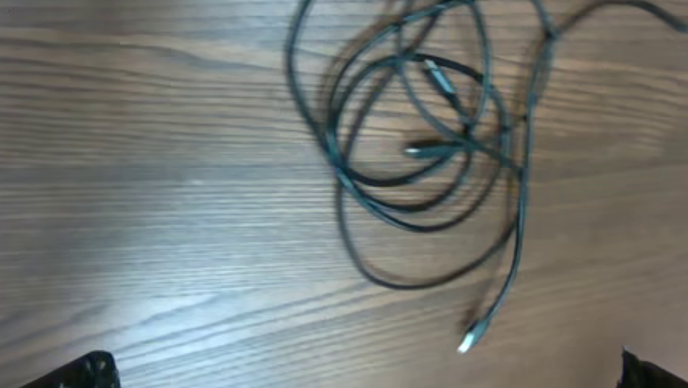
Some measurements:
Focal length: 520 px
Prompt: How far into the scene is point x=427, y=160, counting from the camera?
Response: Estimated at 35.5 cm.

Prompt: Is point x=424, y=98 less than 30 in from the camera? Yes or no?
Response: Yes

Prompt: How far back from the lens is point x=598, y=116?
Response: 37.7 cm from the camera.

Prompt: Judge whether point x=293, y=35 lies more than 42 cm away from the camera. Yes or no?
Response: No

